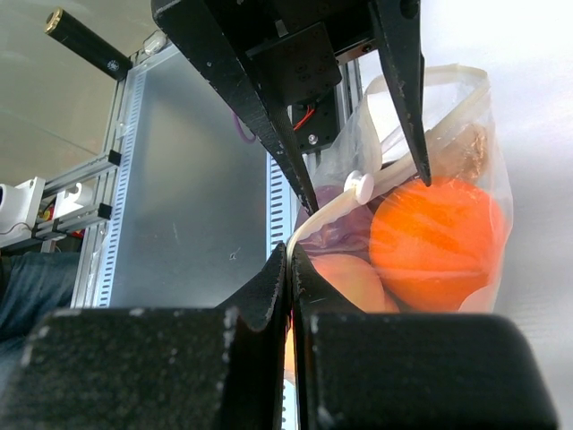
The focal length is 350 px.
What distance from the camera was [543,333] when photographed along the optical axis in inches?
12.07

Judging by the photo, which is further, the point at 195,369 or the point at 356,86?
the point at 356,86

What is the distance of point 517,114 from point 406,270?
0.893ft

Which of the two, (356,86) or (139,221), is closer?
(356,86)

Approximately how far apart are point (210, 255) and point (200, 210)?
0.083 m

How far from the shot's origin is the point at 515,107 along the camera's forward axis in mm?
372

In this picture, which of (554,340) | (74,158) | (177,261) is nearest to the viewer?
(554,340)

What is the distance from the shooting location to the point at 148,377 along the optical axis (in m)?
0.035

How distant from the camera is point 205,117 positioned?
63.8cm

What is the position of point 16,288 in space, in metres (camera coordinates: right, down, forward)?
(-0.669, 0.173, 0.844)

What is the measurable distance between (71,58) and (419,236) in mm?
1507

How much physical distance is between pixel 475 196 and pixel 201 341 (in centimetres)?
21.4

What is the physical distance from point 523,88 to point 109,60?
777 mm

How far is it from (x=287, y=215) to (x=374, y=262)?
0.273 meters

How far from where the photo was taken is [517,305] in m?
0.322

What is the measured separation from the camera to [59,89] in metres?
1.279

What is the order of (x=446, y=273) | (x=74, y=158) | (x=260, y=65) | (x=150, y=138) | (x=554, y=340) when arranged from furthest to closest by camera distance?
(x=74, y=158) → (x=150, y=138) → (x=554, y=340) → (x=446, y=273) → (x=260, y=65)

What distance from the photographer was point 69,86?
4.266 feet

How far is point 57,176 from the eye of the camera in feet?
2.610

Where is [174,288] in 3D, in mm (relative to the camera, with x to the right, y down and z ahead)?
(-184, 112, 553)

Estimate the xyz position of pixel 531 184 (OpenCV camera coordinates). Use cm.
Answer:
(24.0, -3.2, 34.5)

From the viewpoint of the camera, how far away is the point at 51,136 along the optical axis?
50.37 inches
